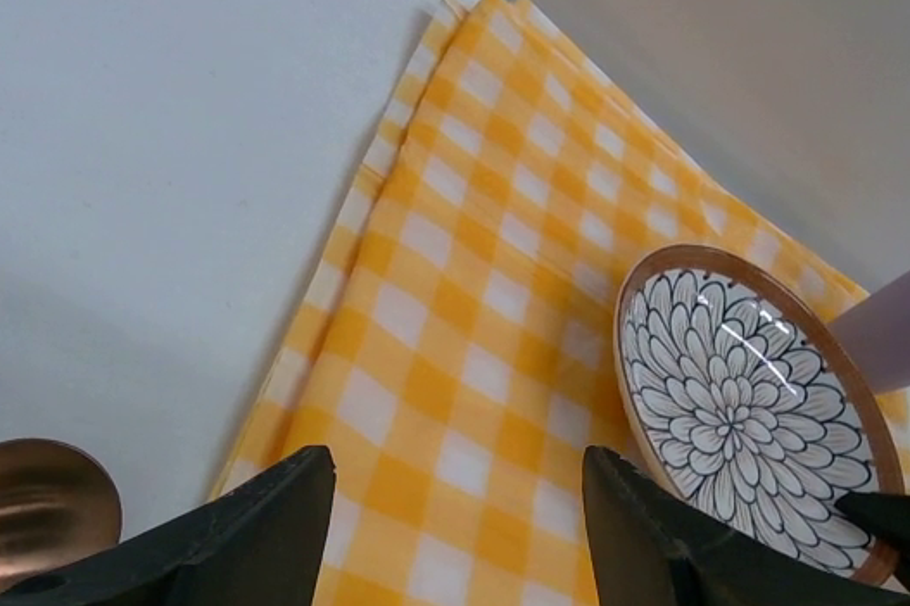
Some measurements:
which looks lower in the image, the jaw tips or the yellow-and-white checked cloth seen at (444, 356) The jaw tips
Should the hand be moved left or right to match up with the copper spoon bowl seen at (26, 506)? Left
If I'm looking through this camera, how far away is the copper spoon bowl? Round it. 19 cm
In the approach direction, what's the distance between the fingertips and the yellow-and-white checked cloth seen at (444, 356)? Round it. 12 cm
